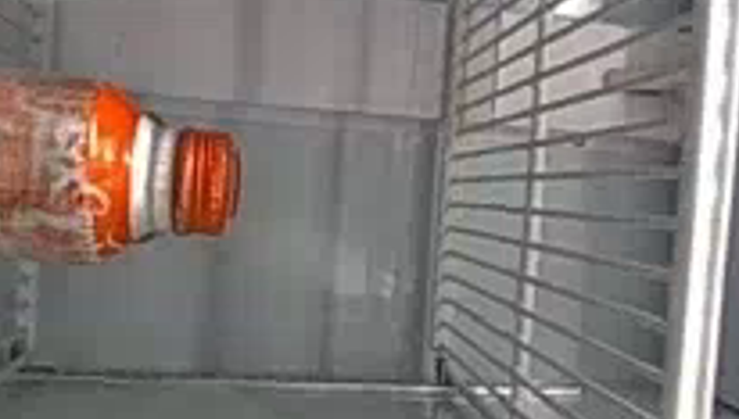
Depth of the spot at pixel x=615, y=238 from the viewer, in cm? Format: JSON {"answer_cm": 60}
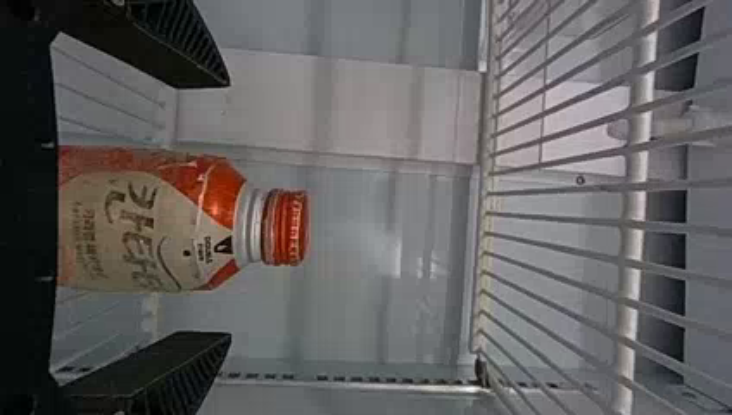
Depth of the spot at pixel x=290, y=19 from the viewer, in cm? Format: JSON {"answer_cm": 34}
